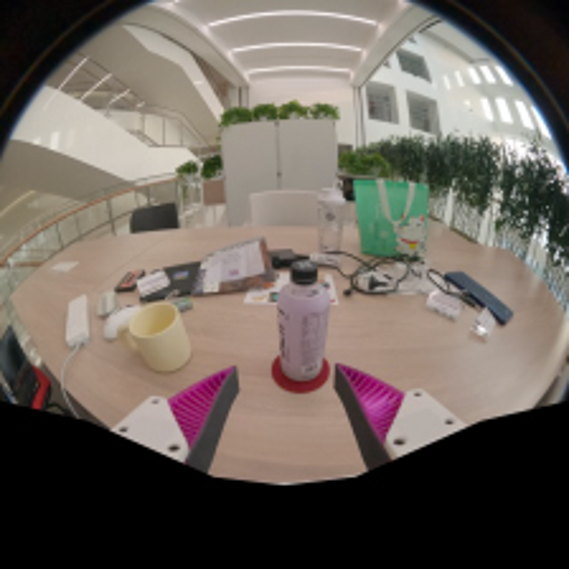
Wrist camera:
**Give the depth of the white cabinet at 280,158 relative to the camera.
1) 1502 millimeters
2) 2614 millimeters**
2

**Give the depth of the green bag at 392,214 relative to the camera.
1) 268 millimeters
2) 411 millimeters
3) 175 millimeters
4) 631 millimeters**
4

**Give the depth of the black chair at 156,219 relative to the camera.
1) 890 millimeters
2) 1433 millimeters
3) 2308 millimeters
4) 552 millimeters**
2

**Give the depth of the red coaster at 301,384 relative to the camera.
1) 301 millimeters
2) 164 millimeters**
1

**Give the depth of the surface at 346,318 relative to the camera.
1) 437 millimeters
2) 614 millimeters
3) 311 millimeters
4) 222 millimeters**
1

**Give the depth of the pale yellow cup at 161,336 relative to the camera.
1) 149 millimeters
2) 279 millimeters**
2

